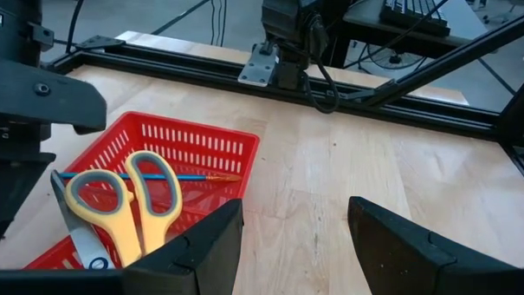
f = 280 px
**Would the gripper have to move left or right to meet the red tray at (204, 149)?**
left

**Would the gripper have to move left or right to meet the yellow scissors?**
left

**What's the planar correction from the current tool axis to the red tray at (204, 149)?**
left: 0.08 m, down: 0.04 m

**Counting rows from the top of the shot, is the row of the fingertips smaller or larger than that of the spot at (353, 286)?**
smaller

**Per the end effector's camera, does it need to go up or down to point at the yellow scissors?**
down

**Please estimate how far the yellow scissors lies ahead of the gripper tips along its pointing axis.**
0.06 m

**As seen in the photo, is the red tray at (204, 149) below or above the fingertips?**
above

